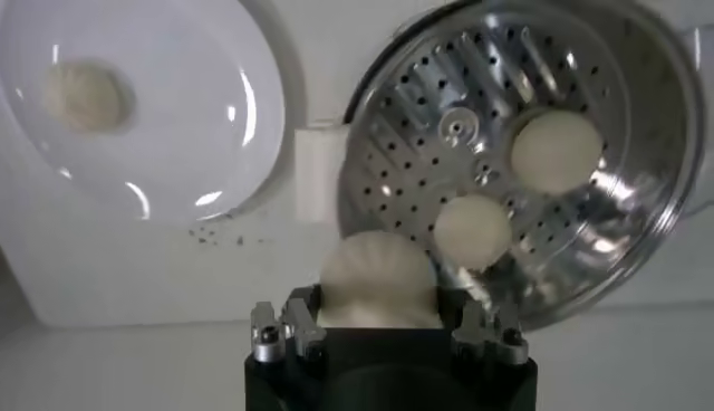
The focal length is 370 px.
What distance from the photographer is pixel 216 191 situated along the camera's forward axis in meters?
0.49

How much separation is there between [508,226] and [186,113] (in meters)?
0.39

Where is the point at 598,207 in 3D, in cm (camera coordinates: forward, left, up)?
(38.1, -24.6, 0.3)

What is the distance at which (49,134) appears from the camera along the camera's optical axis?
0.45m

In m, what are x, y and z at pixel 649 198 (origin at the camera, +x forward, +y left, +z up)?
(0.338, -0.266, 0.011)

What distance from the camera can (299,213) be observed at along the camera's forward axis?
321mm

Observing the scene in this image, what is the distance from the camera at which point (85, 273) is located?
54.7 centimetres

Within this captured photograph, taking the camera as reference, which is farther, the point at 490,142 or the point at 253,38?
the point at 253,38

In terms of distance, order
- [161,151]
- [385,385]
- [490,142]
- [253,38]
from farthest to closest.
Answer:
[161,151]
[253,38]
[490,142]
[385,385]

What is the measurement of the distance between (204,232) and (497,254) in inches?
15.70

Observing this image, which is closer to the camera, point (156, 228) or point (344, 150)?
point (344, 150)

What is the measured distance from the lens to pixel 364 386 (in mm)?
131

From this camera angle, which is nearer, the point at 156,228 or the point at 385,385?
the point at 385,385

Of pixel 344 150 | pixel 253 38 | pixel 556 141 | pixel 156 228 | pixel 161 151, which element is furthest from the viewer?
pixel 156 228

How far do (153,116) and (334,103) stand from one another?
22.4cm

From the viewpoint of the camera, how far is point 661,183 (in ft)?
1.07

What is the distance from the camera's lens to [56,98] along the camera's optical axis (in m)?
0.41

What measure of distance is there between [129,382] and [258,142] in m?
0.36

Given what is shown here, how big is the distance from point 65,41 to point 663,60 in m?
0.58

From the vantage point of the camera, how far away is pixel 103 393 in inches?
18.68

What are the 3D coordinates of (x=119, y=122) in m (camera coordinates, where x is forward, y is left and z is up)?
(0.454, 0.298, 0.108)

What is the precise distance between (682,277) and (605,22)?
0.58 meters

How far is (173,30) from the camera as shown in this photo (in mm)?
412
